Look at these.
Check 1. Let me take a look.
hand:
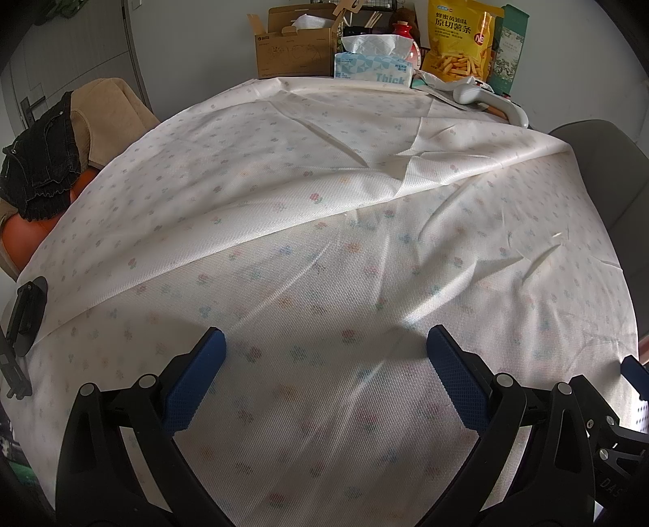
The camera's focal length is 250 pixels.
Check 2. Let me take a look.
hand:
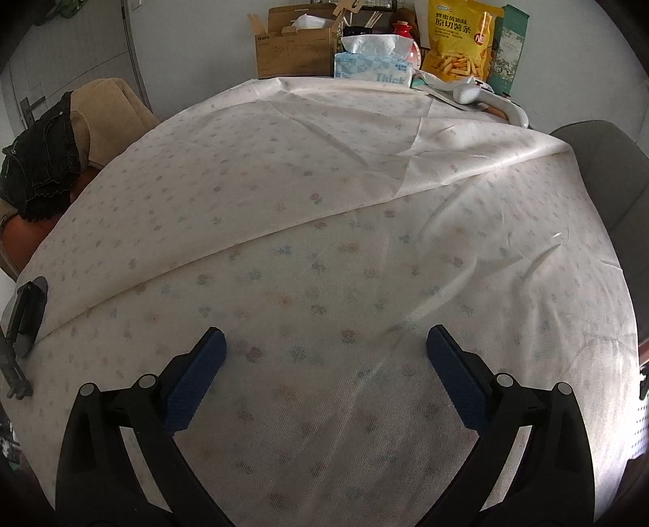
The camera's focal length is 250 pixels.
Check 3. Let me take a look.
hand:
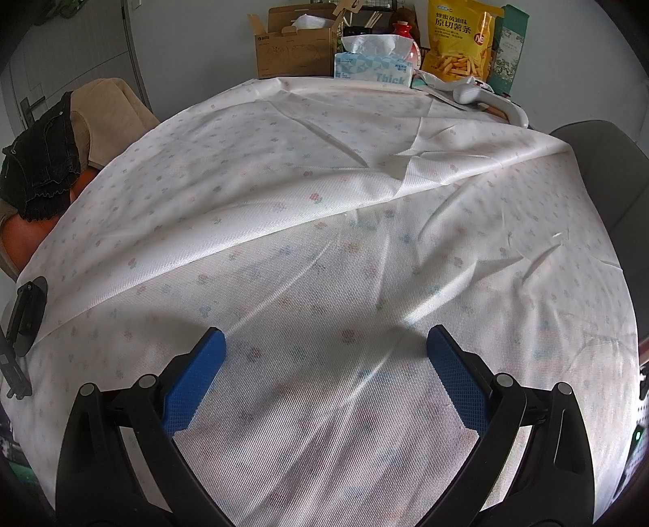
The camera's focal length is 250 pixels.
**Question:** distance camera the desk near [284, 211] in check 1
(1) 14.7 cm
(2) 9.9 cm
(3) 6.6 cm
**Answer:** 1

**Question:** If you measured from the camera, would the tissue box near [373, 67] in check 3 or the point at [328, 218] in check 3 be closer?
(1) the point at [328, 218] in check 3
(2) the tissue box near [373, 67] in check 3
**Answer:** 1

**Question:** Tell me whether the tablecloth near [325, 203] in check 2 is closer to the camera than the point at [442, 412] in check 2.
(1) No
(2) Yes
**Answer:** 1

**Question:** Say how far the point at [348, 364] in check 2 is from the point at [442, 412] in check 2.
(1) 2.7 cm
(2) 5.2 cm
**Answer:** 2

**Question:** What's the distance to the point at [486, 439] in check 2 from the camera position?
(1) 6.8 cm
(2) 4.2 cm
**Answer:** 2

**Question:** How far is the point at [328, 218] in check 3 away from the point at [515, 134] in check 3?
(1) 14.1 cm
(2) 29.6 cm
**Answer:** 2

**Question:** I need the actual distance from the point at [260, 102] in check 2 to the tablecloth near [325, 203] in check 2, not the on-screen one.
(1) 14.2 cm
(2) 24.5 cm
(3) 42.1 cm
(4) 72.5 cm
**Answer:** 2

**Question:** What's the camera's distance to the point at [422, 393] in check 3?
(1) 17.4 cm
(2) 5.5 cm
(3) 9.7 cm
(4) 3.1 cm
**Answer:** 3

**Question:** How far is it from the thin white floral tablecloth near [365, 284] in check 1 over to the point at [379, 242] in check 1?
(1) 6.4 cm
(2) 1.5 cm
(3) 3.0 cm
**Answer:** 3

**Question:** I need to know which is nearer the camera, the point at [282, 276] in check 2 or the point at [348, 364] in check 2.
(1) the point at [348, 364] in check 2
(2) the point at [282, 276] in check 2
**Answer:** 1

